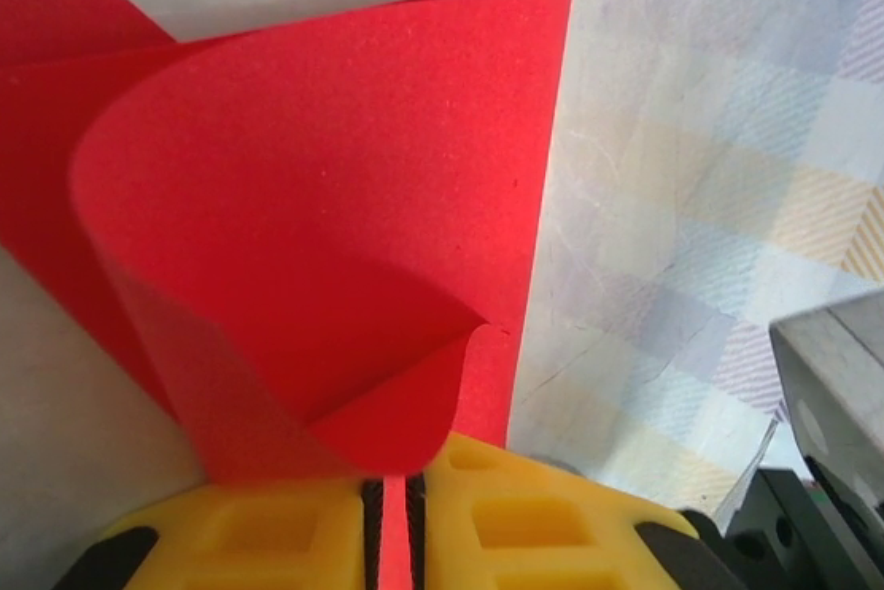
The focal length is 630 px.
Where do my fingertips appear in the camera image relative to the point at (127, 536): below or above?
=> Above.
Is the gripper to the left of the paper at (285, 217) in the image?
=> No.
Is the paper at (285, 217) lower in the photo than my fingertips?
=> No.
